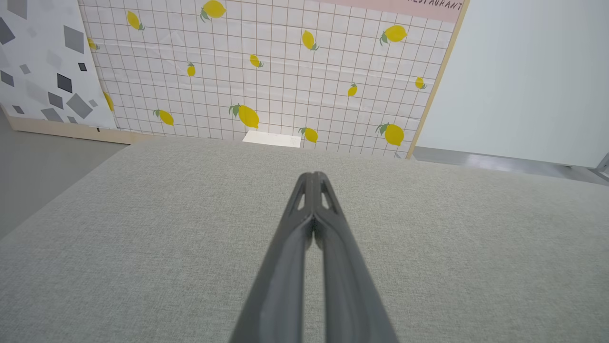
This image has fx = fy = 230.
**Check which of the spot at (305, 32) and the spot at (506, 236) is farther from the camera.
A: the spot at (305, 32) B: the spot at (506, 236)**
A

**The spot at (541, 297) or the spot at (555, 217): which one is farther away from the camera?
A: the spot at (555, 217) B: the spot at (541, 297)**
A

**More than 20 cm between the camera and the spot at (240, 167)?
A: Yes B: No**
A

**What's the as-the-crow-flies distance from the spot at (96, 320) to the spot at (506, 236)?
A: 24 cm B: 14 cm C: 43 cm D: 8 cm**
C

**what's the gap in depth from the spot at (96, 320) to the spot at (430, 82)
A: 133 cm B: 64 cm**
B

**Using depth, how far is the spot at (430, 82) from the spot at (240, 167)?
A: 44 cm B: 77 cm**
B

